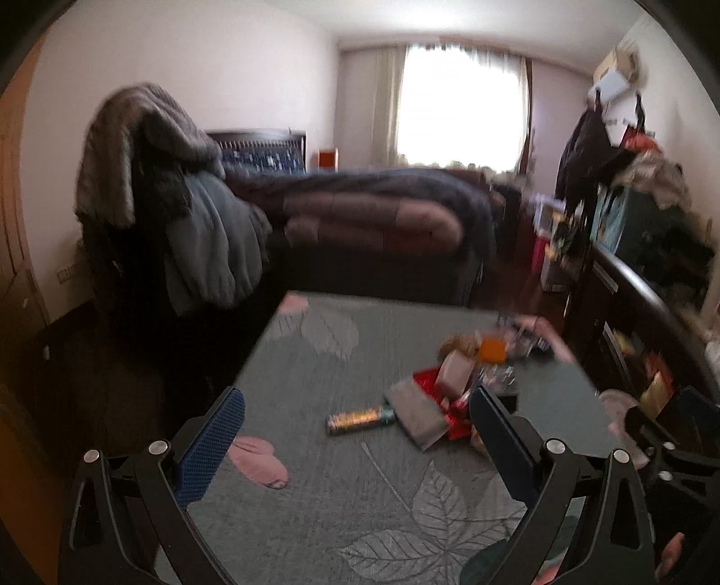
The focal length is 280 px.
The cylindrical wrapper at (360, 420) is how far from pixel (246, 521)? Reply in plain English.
Going straight from pixel (246, 521) to the cylindrical wrapper at (360, 420) covers 17.2 cm.
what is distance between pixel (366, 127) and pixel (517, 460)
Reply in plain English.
The segment joining pixel (366, 127) and pixel (517, 460) has a length of 368.4 cm.
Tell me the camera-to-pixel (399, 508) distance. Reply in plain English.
The range from the camera to pixel (399, 508) is 21.3 cm.
